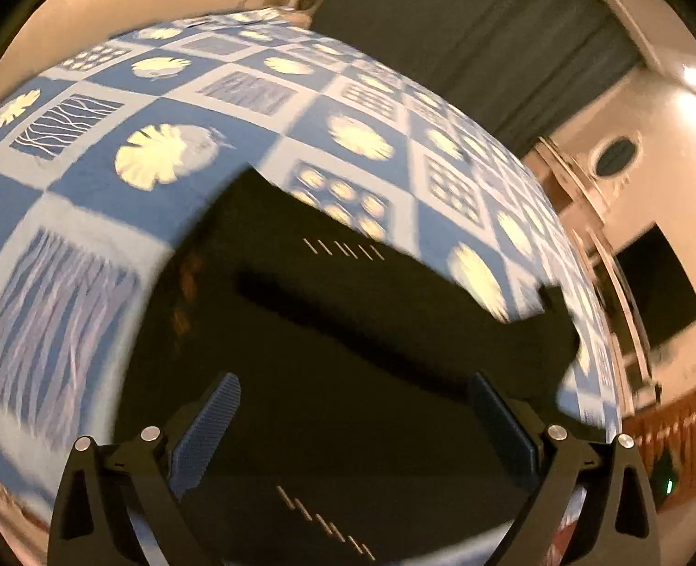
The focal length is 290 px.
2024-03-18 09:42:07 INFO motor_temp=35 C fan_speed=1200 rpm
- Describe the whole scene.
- A dark garment with small light stitch-like marks is spread on a bed whose blue and white cover has shell and patchwork-style designs. Black gripper fingers reach in from the bottom of the view. Behind the bed are a dark curtain, a pale wall and some wooden furniture.
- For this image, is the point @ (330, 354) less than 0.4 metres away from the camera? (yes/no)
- Yes
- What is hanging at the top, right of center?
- A dark curtain
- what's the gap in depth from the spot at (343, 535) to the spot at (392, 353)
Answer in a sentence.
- The spot at (392, 353) is farther by 0.103 metres.
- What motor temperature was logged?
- 35 C
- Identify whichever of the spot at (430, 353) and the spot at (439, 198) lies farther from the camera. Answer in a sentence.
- That would be the spot at (439, 198).
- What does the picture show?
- A dark piece of clothing lies on a bed with a blue and white patterned cover, seen between the black jaws of a gripper.
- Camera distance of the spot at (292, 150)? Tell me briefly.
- About 0.362 metres from the camera.
